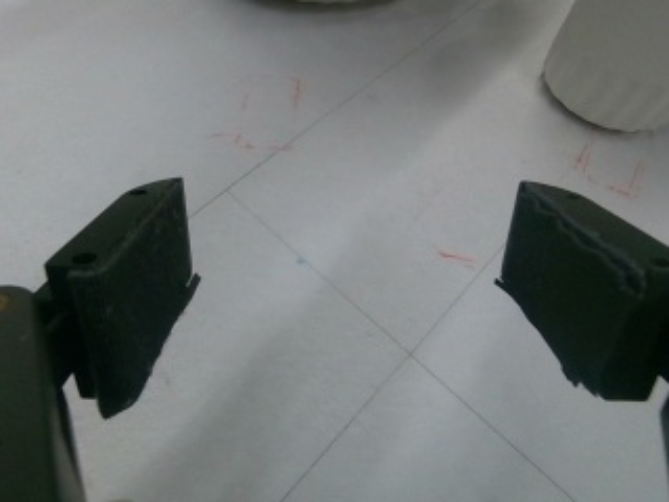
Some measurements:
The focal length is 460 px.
- What distance separates point (540, 214) from the camera?
[1] 9.4 cm
[2] 19.3 cm
[3] 4.5 cm
- 1
- Please report the distance between the lens and point (193, 482).
[1] 19.0 cm
[2] 12.8 cm
- 2
- distance from camera to point (76, 162)?
[1] 57.0 cm
[2] 17.7 cm
[3] 31.8 cm
- 2
- How far off is point (559, 107) from whoever took this picture?
[1] 8.9 cm
[2] 13.8 cm
[3] 21.3 cm
- 3
- Determine the distance from point (540, 214) to point (412, 477).
[1] 8.6 cm
[2] 4.3 cm
- 1
